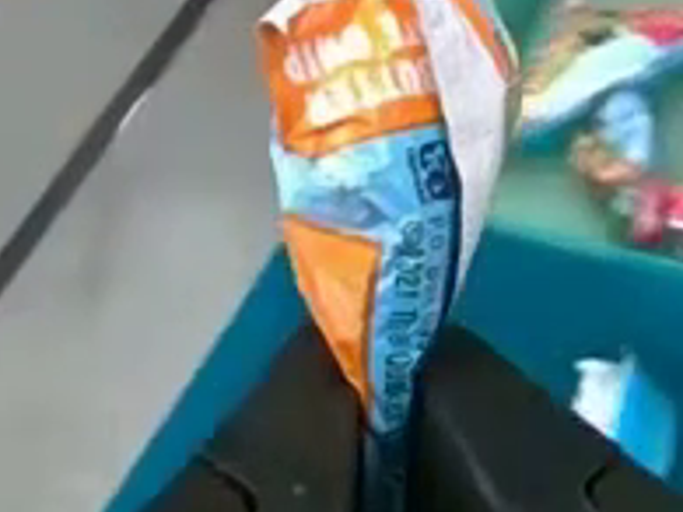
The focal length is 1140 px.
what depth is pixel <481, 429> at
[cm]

8.2cm

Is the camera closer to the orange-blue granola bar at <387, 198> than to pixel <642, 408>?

Yep

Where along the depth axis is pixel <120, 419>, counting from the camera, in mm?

1680mm

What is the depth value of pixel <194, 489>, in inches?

2.8in

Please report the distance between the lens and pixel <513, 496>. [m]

0.072m

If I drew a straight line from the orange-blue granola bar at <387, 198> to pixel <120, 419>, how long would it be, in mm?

1643mm

